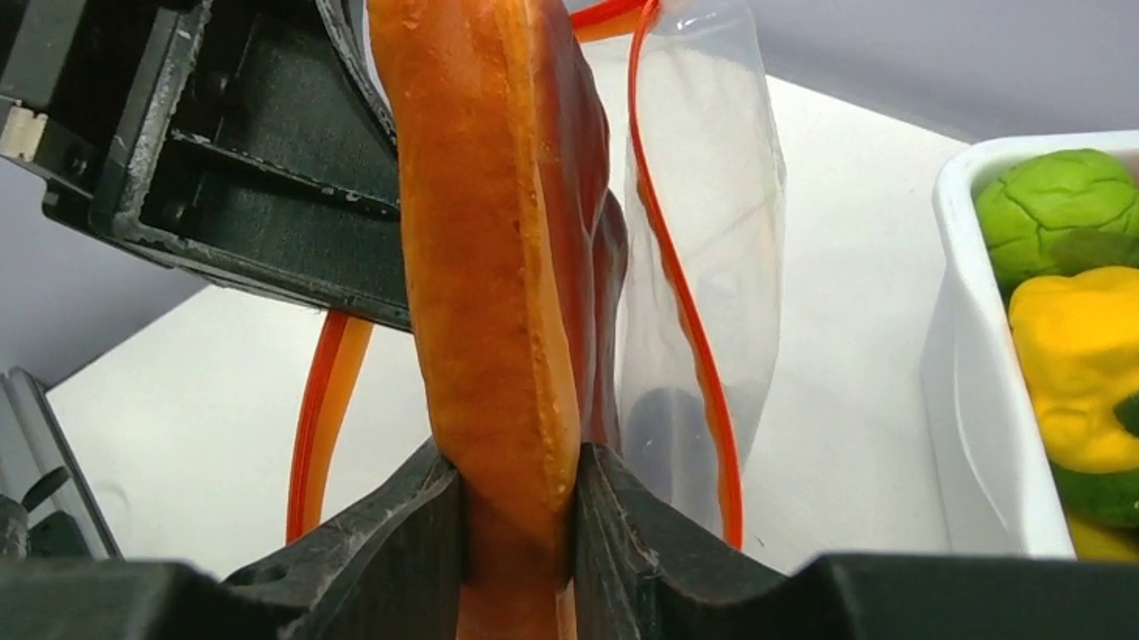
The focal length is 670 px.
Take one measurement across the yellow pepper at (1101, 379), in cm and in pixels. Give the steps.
Real size ≈ 8.3 cm
Opposite edges: (1101, 268), (1101, 472)
Apparent size = 472 - 268 = 204 px
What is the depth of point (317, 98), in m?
0.153
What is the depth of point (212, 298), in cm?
61.5
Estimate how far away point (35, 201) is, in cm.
54.1
